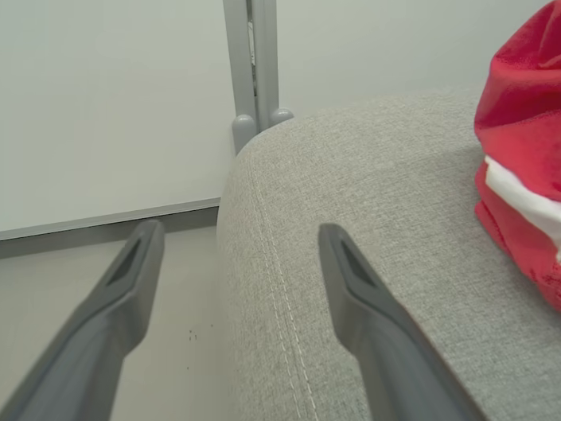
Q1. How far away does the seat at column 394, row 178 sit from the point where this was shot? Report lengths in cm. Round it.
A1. 26 cm

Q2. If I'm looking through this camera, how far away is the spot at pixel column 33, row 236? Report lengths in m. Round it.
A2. 0.78 m

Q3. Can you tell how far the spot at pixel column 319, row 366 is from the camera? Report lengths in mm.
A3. 186 mm

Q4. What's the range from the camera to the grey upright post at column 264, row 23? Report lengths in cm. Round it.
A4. 58 cm

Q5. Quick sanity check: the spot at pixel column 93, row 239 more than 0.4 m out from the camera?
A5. Yes

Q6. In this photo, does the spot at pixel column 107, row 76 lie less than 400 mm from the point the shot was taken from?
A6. No

